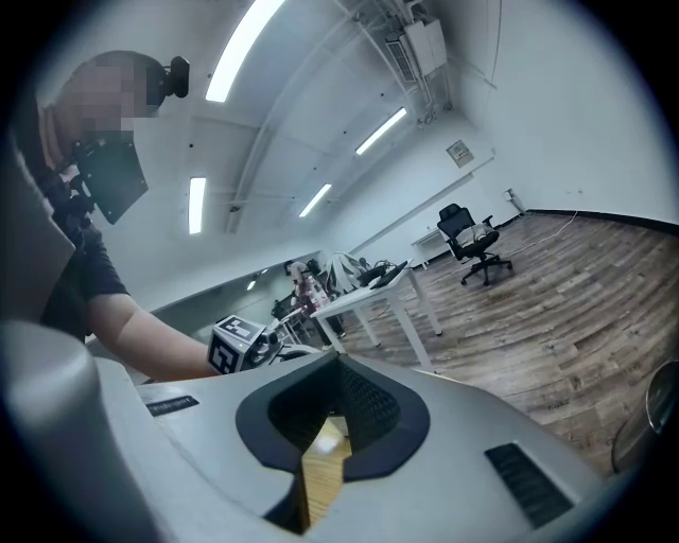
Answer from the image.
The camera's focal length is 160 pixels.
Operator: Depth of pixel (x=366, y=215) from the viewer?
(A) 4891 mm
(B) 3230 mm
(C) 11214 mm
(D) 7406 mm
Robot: A
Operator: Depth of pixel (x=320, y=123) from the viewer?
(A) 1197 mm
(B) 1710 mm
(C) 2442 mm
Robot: C
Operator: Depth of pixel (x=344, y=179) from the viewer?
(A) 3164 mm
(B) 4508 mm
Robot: B
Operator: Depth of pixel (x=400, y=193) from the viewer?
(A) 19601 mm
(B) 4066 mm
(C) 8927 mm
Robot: B
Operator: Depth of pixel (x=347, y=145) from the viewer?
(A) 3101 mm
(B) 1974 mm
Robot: A
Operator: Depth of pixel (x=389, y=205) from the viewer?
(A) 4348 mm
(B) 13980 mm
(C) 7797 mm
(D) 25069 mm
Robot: A
